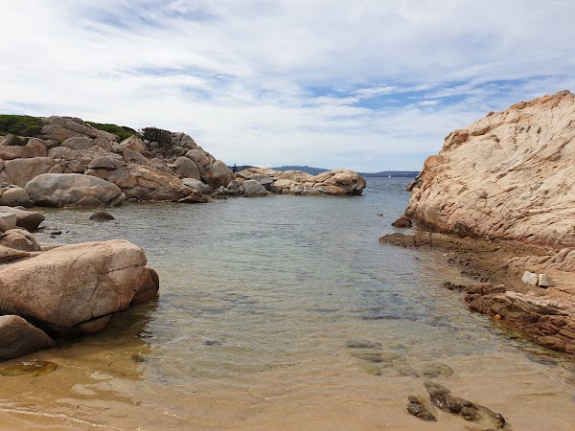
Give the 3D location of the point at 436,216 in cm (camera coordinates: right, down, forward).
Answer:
(890, 9, 2361)

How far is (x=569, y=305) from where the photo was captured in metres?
8.99

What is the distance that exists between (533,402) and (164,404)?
5713mm

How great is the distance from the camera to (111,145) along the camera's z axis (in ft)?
149

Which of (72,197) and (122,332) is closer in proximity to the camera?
(122,332)

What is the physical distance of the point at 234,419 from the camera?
17.9 ft

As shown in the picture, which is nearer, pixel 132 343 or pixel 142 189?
pixel 132 343

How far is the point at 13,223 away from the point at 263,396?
1550cm

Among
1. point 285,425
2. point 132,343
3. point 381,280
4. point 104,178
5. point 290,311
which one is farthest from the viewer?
point 104,178

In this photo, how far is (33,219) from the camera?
65.4 feet

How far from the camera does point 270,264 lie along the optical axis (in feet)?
49.0

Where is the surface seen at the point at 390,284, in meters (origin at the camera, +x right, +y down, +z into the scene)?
(3.34, 2.25, 12.82)

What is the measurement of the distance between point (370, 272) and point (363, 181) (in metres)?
53.7

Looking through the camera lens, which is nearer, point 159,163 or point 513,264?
point 513,264

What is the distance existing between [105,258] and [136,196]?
32972mm

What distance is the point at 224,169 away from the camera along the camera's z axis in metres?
57.2

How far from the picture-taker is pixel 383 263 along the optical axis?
1597 centimetres

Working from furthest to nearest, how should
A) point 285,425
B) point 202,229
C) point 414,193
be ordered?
point 414,193
point 202,229
point 285,425

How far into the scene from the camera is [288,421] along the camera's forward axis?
5.47m

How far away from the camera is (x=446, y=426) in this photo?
18.0ft

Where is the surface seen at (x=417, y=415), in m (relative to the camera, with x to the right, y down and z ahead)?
(1.87, 2.88, 5.70)

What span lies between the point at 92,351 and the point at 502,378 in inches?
292

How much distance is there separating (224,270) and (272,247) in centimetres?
505
